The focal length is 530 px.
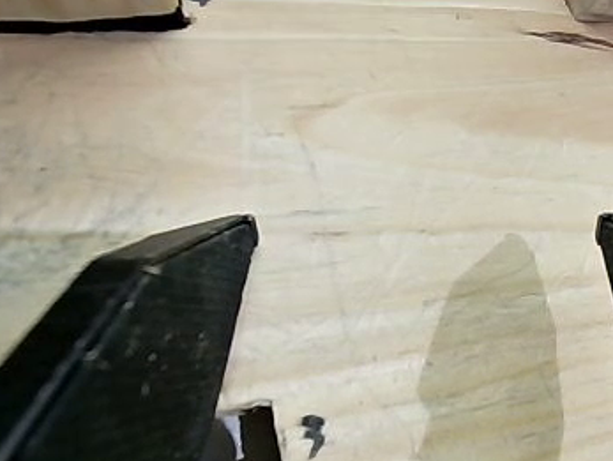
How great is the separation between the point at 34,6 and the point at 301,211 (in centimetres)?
7.3

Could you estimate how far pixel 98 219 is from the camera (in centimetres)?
11.3

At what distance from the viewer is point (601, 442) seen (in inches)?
3.86

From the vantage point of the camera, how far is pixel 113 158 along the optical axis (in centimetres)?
11.8

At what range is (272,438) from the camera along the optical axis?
9.7cm

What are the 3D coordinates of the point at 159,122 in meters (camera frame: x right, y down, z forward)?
(-0.030, -0.023, 0.121)

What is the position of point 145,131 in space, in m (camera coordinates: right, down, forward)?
(-0.033, -0.021, 0.120)

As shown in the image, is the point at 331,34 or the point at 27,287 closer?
the point at 27,287

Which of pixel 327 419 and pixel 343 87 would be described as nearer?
pixel 327 419

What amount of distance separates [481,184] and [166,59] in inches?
3.10

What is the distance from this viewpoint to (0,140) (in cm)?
11.9

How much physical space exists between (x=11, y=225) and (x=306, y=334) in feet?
0.190

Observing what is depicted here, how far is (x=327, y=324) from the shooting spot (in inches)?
4.21

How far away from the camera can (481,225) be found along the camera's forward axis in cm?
11.9

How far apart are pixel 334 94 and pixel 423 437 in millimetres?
81

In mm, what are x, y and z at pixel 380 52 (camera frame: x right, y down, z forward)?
(20, -48, 141)

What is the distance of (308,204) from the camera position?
4.62 inches

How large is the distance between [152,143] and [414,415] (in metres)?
0.076

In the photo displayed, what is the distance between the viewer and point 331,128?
0.419 ft

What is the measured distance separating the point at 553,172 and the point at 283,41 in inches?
3.04
